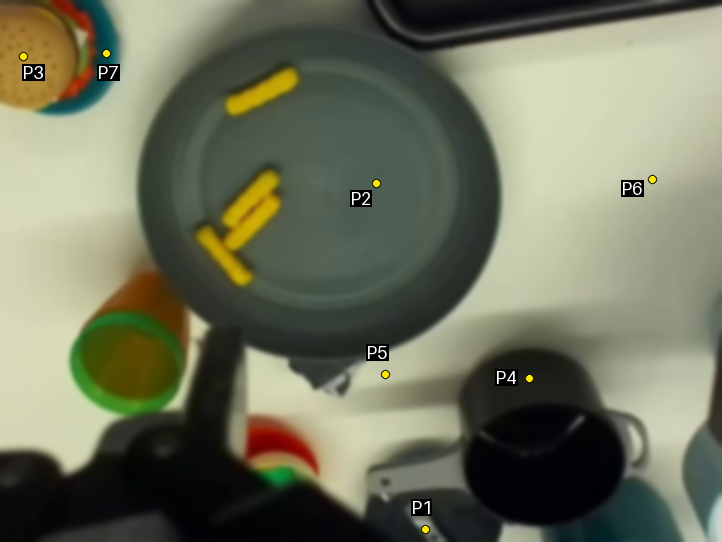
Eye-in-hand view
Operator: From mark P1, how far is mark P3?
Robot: The actual distance between mark P1 and mark P3 is close to 48.9 centimeters.
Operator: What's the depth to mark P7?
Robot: Along the camera's viewing axis, mark P7 is 57.8 centimeters out.
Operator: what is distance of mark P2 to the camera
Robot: From where the picture was taken, mark P2 is about 62.5 centimeters away.
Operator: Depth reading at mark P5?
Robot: Mark P5 sits 71.0 centimeters from the camera.
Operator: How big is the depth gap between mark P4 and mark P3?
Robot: The offset in depth of mark P4 relative to mark P3 is 13.1 centimeters.
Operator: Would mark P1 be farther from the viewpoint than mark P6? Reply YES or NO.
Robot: YES
